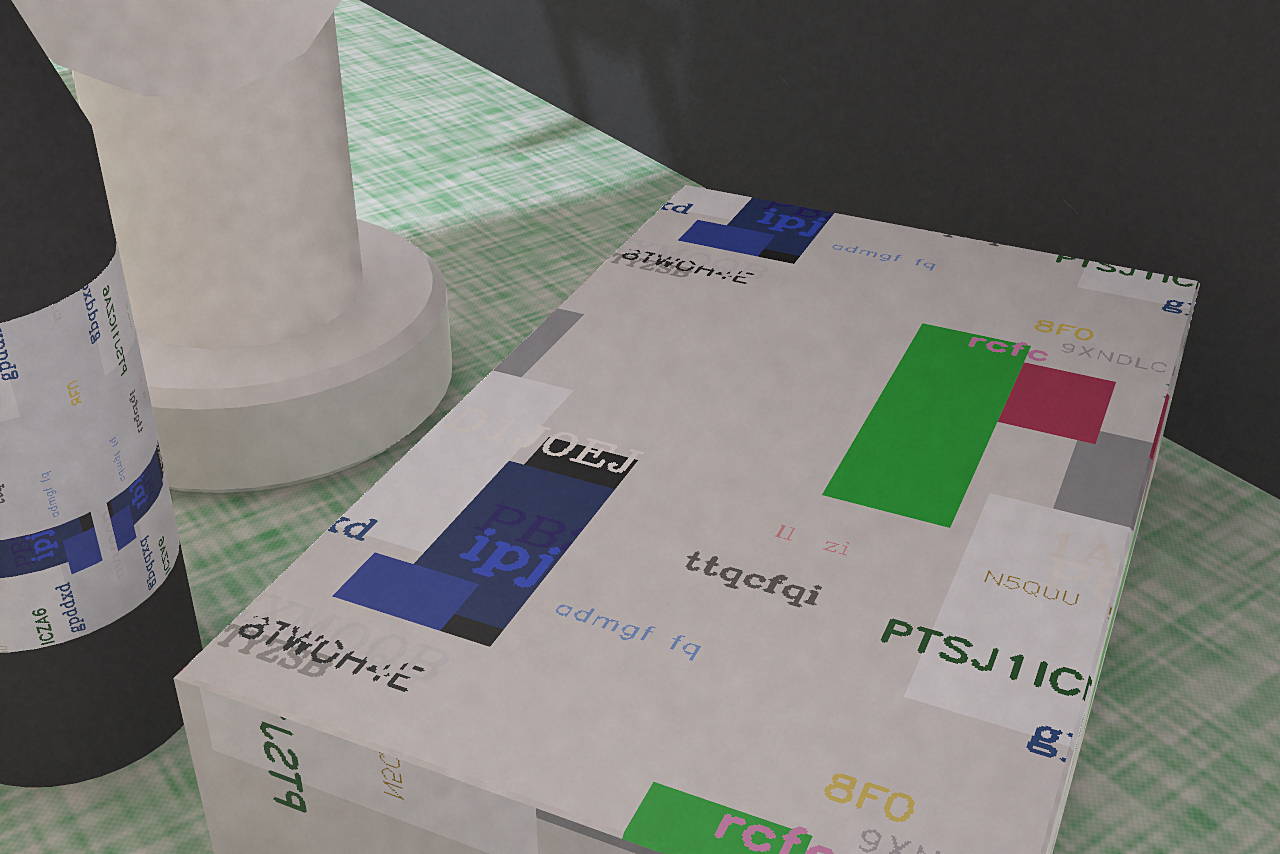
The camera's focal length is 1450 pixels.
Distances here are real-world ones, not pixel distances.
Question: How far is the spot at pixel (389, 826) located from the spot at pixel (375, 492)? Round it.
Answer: 8 centimetres

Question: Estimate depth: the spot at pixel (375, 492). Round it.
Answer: 31 centimetres

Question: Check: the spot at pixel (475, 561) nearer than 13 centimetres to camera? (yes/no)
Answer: No

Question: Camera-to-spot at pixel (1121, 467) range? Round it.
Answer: 32 centimetres

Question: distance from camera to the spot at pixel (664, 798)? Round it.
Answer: 24 centimetres

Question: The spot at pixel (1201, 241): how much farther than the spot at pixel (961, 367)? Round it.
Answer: 5 centimetres

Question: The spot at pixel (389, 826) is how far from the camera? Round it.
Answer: 26 centimetres

